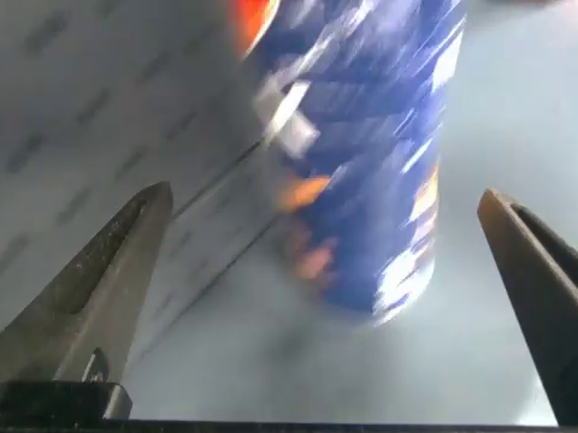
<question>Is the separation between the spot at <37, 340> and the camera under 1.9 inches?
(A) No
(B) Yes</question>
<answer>(A)</answer>
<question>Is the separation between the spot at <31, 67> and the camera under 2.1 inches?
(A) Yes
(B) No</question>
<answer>(B)</answer>
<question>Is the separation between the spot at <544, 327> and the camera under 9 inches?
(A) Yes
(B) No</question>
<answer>(A)</answer>
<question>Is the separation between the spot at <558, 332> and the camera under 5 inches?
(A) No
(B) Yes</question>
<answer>(B)</answer>
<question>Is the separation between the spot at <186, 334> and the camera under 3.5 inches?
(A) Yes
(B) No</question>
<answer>(B)</answer>
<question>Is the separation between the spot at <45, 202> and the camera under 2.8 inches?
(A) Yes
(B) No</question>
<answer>(B)</answer>
